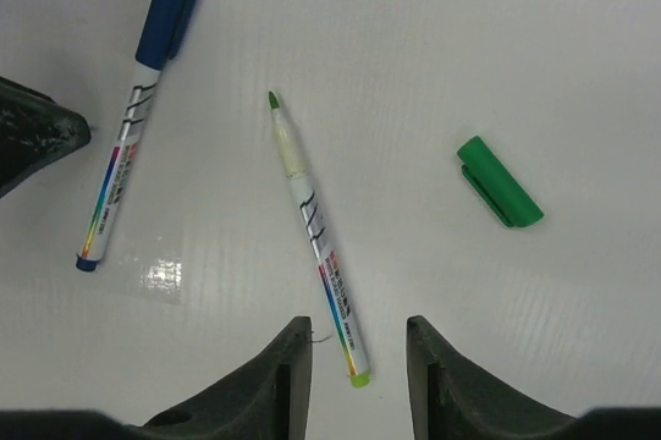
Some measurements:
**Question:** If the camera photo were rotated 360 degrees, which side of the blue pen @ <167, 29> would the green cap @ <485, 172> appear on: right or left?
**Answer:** Right

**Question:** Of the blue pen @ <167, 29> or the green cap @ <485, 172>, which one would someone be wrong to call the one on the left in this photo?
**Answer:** The green cap

